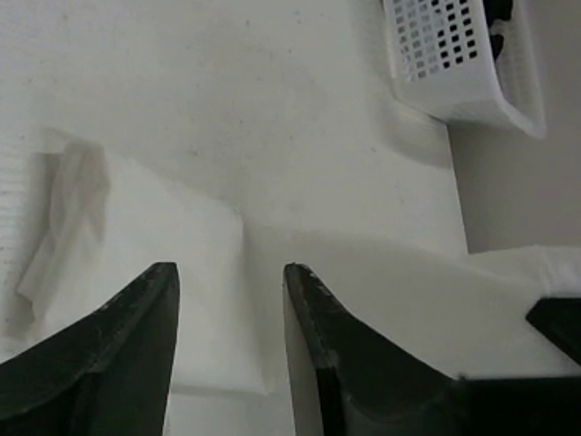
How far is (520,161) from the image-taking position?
30.50 inches

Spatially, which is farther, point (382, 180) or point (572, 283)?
point (382, 180)

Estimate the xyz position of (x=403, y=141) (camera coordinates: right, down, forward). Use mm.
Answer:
(114, -78, 633)

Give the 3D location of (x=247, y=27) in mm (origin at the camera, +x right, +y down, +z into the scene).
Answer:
(-30, -131, 422)

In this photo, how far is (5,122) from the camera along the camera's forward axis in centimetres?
25.2

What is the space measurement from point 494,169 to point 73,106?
24.42 inches

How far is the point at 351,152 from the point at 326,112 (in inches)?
1.78

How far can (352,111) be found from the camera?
1.784 ft

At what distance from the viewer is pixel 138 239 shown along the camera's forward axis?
0.999 ft

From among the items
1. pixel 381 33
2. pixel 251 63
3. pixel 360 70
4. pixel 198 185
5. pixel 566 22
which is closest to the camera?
pixel 198 185

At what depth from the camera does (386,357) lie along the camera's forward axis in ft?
0.289

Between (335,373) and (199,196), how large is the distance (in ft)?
0.909

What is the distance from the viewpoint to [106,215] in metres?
0.290

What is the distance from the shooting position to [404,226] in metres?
0.599

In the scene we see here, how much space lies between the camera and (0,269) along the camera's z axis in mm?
240

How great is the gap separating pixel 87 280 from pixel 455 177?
1.868ft

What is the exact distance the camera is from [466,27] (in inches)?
22.42

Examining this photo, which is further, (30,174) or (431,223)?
(431,223)

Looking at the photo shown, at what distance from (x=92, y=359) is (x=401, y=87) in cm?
58.0

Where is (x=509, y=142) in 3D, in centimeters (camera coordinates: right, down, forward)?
(27.1, -9.4, 78.3)

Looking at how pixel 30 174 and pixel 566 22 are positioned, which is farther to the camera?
pixel 566 22

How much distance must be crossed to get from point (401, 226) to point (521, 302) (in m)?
0.301

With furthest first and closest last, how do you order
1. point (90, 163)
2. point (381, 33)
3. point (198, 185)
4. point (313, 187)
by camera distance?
point (381, 33)
point (313, 187)
point (198, 185)
point (90, 163)
